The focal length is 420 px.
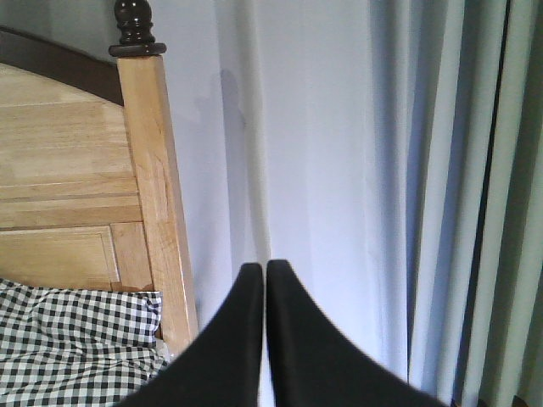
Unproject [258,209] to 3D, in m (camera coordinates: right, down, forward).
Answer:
(-0.009, 0.050, 0.840)

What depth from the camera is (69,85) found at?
721 mm

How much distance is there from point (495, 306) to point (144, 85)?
99.2cm

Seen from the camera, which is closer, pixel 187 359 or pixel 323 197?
pixel 187 359

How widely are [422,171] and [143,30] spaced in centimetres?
64.3

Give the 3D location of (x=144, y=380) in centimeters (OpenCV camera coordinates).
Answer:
(-19.4, 32.1, 69.8)

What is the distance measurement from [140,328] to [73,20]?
604 millimetres

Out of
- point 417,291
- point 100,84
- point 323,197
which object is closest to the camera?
point 100,84

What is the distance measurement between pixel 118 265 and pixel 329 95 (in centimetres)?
52.5

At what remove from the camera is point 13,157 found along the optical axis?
759 millimetres

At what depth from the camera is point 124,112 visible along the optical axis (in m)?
0.726

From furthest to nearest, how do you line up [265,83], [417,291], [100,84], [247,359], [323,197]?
[417,291], [323,197], [265,83], [100,84], [247,359]

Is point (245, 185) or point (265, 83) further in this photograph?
point (245, 185)

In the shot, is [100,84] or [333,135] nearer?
[100,84]

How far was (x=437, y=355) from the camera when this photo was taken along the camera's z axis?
1.109 m

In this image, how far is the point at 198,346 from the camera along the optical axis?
0.078 metres

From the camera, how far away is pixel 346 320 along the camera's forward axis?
91.6 cm

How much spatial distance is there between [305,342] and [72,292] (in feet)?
2.779

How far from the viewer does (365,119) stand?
824 millimetres

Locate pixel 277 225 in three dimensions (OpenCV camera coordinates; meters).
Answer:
(0.030, 0.081, 0.845)

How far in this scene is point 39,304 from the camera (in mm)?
790

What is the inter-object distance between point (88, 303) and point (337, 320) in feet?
1.670

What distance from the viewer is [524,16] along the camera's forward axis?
828mm
